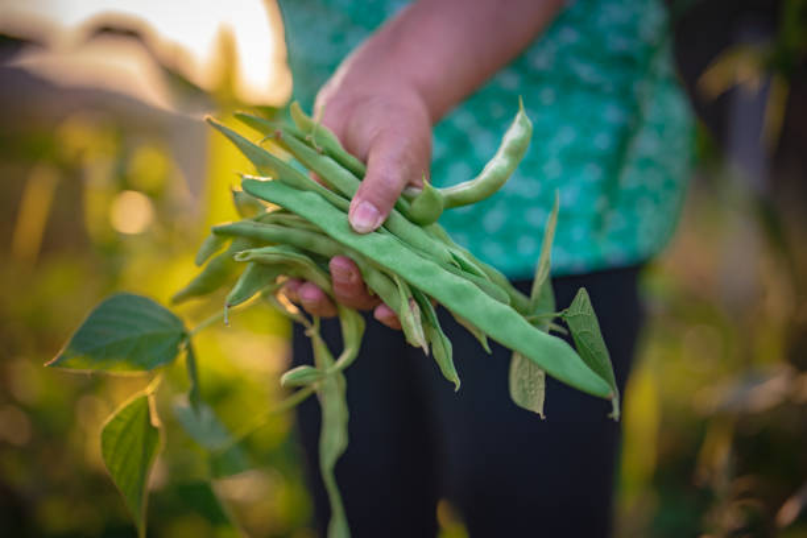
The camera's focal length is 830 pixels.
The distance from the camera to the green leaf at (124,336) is 39cm.
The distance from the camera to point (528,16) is 46cm.
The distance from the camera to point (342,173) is 38cm.
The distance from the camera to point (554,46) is 51cm.
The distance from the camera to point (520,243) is 52cm.
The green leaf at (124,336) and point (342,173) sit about 13cm from each other.
